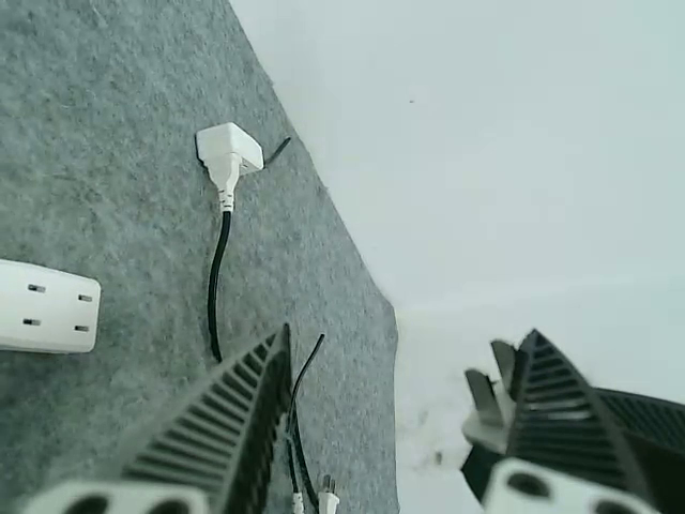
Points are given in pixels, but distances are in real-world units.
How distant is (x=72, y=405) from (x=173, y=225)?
118 millimetres

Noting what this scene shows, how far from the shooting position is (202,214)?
0.318 m

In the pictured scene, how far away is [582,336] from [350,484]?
1.303 feet

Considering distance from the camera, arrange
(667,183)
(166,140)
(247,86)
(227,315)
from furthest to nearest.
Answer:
(667,183) → (247,86) → (227,315) → (166,140)

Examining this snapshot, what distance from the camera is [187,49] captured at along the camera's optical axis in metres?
0.332

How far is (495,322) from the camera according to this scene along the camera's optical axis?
2.434 ft

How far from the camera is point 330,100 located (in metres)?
0.486

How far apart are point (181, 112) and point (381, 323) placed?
18.69 inches

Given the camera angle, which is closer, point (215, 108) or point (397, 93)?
point (215, 108)

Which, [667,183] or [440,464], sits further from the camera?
[440,464]

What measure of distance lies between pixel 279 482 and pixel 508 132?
1.299 ft

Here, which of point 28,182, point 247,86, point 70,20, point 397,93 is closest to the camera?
point 28,182

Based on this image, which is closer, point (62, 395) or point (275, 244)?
point (62, 395)

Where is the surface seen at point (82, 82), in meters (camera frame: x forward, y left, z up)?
(0.236, 0.125, 0.085)

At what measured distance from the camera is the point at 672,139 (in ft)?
1.619

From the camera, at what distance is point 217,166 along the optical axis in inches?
12.55

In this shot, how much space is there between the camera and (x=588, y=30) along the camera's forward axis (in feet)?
1.345

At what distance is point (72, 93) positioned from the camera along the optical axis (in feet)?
0.747

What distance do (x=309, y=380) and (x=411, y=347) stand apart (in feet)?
1.222

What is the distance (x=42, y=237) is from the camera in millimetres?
199

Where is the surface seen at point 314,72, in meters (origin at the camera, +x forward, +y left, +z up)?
(0.462, 0.025, 0.177)

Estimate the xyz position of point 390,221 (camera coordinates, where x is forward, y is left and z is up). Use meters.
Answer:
(0.630, -0.065, 0.048)

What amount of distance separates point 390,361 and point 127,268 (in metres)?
0.537
